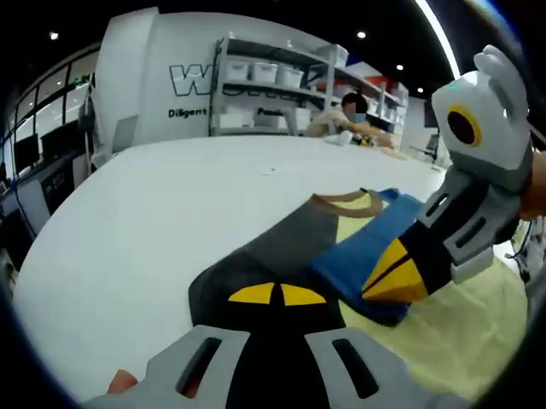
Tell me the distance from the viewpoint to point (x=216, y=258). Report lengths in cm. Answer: 14.5 centimetres
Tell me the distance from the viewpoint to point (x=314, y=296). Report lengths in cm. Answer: 8.8 centimetres
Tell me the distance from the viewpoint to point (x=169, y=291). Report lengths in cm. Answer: 10.5 centimetres
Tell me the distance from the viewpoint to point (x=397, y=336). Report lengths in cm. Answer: 7.3 centimetres
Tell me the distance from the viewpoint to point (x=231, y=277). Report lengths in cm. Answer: 12.0 centimetres
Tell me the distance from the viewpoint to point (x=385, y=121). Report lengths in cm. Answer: 359.2 centimetres
